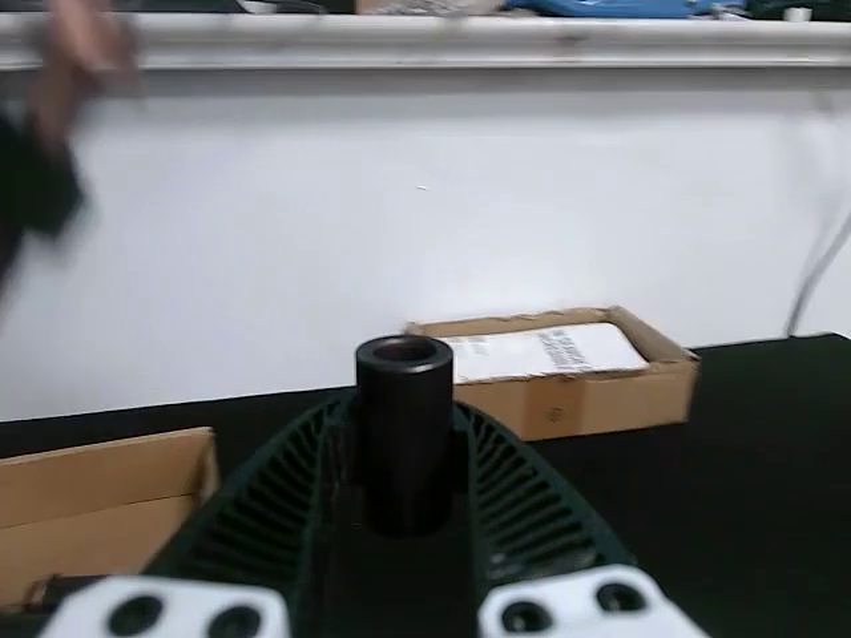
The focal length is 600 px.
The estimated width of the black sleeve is 1.9 centimetres.
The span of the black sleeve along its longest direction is 4.1 centimetres.
